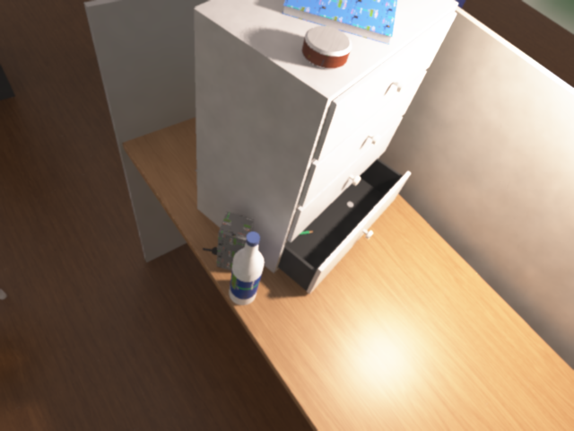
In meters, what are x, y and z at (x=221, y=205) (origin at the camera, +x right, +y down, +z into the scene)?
(-0.185, -0.029, 1.176)

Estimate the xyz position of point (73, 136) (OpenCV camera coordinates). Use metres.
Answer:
(-1.264, -0.466, 2.460)

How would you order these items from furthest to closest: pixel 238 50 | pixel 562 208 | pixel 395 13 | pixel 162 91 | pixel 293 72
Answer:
pixel 162 91 > pixel 562 208 > pixel 395 13 > pixel 238 50 > pixel 293 72

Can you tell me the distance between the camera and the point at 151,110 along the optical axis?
54.08 inches

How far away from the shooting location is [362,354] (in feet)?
3.697

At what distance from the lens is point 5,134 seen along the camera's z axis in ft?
7.836

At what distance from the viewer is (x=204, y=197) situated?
4.018ft

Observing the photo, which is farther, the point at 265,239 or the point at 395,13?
the point at 265,239

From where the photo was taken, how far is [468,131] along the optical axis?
3.972 ft

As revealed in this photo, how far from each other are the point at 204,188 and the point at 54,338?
3.886 ft

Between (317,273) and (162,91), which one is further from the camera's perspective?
(162,91)

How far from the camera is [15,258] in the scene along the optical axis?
199.0cm

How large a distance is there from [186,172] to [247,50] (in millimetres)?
696

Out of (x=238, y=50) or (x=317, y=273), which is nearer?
(x=238, y=50)

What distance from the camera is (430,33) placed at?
2.923 ft

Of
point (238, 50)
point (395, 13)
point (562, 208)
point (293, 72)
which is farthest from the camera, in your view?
point (562, 208)

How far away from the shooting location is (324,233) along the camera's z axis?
131.3 centimetres

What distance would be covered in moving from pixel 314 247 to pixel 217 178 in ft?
1.237

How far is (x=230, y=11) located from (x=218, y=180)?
1.434 feet

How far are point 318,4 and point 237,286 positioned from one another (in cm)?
67.6

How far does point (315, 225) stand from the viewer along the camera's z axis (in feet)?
4.339

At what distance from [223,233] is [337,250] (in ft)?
1.006

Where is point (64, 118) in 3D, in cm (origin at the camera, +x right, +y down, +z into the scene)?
(-135.8, -58.7, 252.4)
